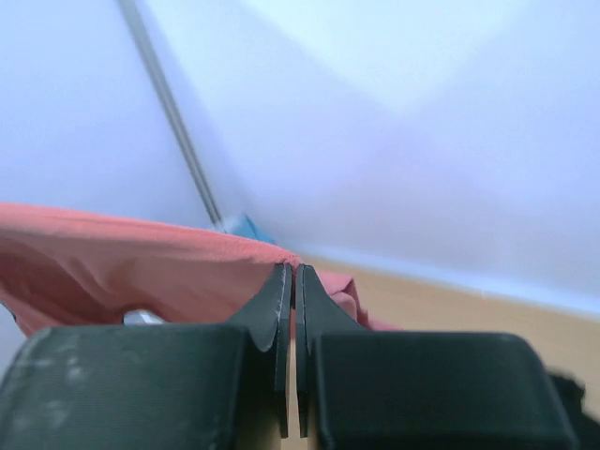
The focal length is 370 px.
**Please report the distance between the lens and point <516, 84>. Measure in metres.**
Approximately 0.570 metres.

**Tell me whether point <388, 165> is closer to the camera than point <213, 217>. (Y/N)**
Y

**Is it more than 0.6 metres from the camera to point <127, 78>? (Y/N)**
Y

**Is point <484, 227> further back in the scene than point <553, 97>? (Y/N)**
Y

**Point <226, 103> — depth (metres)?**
Depth: 0.893 metres.

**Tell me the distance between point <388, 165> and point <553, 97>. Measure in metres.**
approx 0.307 metres

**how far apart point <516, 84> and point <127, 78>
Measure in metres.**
I get 0.852 metres.

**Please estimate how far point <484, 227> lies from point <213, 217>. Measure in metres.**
Estimated: 0.822 metres.

